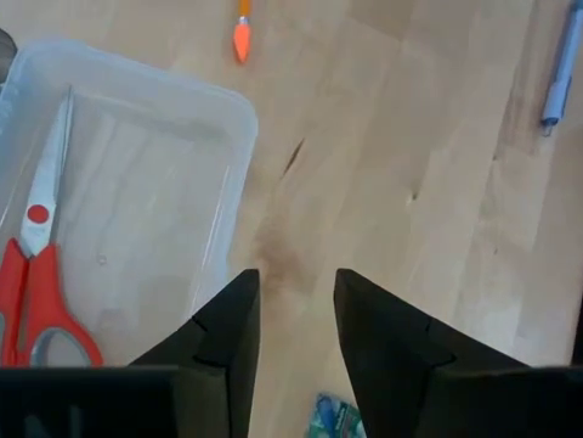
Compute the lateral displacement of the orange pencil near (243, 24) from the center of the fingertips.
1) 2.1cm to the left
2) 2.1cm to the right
1

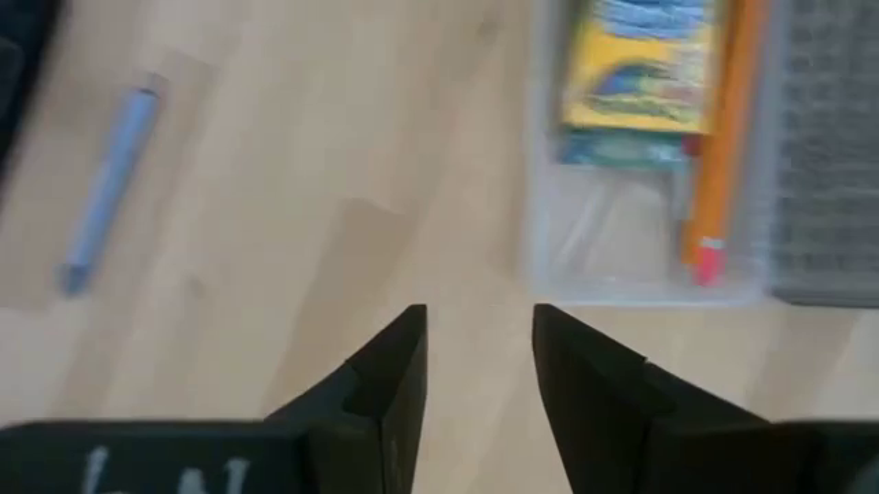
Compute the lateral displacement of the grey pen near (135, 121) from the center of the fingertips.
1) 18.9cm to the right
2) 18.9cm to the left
2

